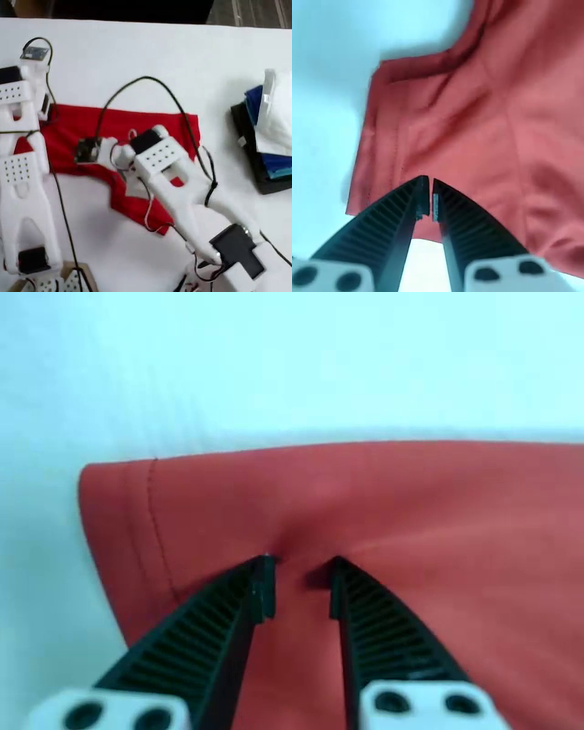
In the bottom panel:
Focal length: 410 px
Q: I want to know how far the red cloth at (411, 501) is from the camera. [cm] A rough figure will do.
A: 13 centimeters
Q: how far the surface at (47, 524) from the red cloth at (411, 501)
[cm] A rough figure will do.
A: 11 centimeters
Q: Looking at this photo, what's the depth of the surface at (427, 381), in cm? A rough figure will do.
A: 13 centimeters
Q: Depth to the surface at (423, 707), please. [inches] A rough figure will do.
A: 3 inches
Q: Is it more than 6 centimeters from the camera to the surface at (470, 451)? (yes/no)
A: yes
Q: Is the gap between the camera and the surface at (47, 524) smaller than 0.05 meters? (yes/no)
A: no
